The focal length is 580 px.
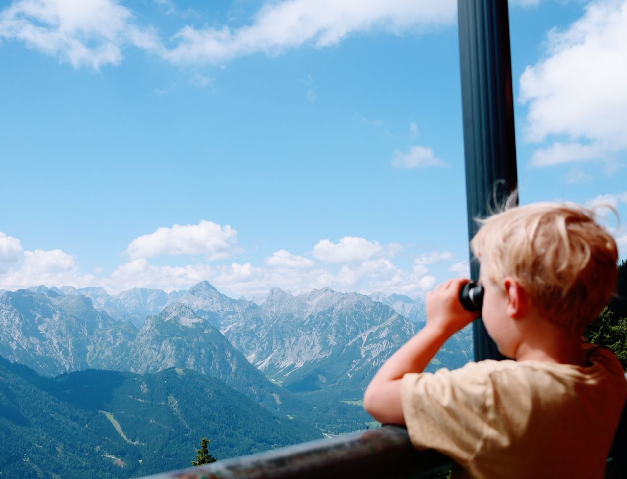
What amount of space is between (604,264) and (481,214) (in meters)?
0.38

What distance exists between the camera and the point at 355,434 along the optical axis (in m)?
0.81

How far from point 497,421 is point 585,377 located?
18 cm

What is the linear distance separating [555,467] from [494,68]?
86 cm

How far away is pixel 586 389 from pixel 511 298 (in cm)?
18

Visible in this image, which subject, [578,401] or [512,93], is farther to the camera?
[512,93]

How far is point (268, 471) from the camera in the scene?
2.10 feet

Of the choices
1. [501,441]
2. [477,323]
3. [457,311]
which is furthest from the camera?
[477,323]

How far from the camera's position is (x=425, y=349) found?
36.4 inches

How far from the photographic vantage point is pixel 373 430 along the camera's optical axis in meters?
0.81

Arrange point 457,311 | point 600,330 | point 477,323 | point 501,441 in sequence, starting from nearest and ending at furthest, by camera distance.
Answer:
point 501,441 < point 457,311 < point 477,323 < point 600,330

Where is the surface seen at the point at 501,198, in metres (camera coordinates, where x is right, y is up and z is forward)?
(0.41, 0.09, 1.26)

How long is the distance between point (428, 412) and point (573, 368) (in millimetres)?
242

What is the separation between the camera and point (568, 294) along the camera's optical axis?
849 mm

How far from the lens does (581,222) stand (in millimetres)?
882

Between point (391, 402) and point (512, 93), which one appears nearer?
point (391, 402)

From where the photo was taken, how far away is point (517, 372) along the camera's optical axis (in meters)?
0.82

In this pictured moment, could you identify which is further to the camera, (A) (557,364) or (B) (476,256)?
(B) (476,256)

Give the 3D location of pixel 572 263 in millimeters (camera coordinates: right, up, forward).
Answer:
(375, -34, 834)

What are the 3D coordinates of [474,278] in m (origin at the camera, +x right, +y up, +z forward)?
(0.34, -0.08, 1.20)

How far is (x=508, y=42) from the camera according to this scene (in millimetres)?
1376

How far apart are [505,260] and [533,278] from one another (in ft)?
0.16

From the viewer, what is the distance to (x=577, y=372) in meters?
0.86
